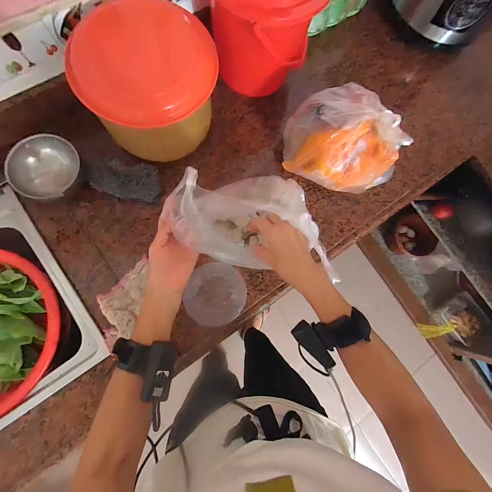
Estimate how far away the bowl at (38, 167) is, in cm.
46.1
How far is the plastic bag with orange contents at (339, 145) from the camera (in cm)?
47.4
